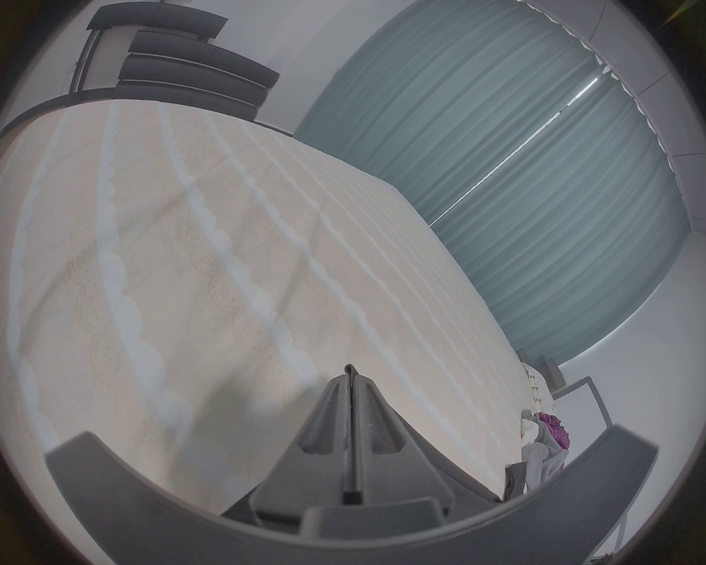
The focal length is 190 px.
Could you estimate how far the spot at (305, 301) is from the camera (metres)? 0.153 metres.
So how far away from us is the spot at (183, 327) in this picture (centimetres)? 8.2 centimetres.
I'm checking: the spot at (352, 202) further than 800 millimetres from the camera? Nope.
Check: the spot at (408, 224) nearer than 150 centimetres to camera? Yep.
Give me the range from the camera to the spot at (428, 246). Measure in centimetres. 66.1 centimetres.
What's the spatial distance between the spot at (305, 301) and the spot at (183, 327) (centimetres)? 9.0 centimetres.
